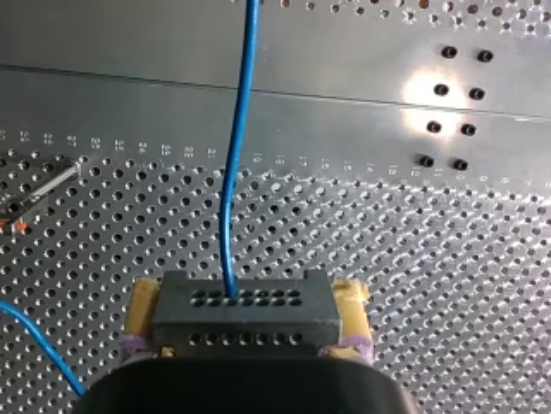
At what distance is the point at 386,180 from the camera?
46.6 cm

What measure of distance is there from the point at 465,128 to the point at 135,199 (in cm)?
29.2

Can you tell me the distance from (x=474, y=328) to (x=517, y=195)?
0.439 ft

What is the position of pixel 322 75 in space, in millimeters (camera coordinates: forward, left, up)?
(437, -39, 109)

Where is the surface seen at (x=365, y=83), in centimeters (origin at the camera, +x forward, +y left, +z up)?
(44.1, -7.5, 10.2)

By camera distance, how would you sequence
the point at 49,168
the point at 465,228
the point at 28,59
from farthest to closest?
the point at 465,228
the point at 49,168
the point at 28,59

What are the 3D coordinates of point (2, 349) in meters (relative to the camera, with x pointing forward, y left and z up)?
(0.484, 0.264, -0.137)

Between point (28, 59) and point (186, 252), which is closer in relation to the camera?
point (28, 59)

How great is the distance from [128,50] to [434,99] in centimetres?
25.7

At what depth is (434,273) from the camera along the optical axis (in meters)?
0.495

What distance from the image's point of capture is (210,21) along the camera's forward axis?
0.419 metres

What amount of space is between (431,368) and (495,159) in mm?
212

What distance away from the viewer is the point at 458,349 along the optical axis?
519mm

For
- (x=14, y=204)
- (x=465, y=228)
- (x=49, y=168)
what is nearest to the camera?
(x=14, y=204)

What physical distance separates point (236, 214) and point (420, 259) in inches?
6.96

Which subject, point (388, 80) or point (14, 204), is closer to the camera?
point (14, 204)

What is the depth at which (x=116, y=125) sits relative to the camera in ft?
1.428

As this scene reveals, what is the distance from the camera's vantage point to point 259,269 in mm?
482

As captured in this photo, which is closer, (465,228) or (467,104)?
(467,104)

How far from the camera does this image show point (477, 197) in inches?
18.77

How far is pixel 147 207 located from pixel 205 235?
58mm

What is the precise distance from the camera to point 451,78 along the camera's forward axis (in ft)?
1.463

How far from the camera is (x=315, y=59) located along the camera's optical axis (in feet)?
1.421
